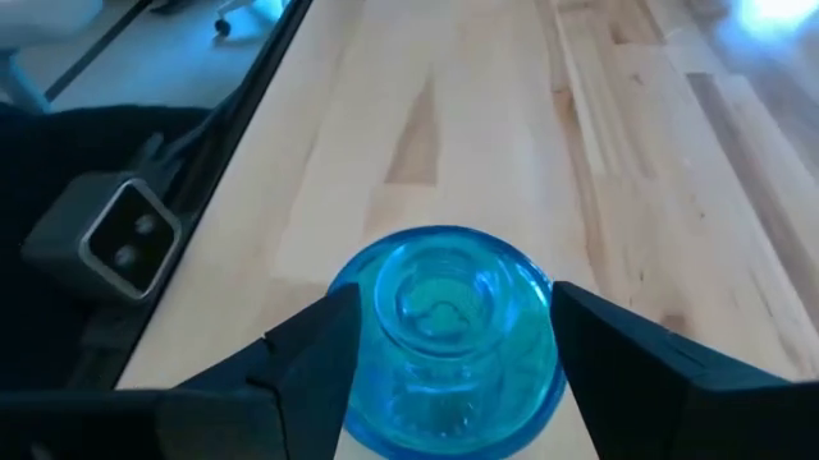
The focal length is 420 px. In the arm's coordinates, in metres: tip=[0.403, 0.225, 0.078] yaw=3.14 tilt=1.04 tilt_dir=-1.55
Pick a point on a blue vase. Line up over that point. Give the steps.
Blue vase: pixel (458, 383)
Where the gripper would land: (455, 318)
Gap right in the image ≈ -0.001 m
Gap up in the image ≈ -0.017 m
Image right, in the arm's axes = (cos(yaw), sin(yaw)) = (cos(3.14), sin(3.14)) = (-1.000, 0.002)
Image up, in the arm's axes = (-sin(yaw), cos(yaw)) = (-0.002, -1.000)
Move = gap right × image right + gap up × image up = -0.001 × (-1.000, 0.002) + (-0.017) × (-0.002, -1.000) = (0.001, 0.017) m
New position = tip + move = (0.403, 0.225) + (0.001, 0.017) = (0.404, 0.242) m
Distance to move = √(0.001² + 0.017²) = 0.017 m
Lined up already (within 0.02 m)? 0.017 < 0.02, so yes
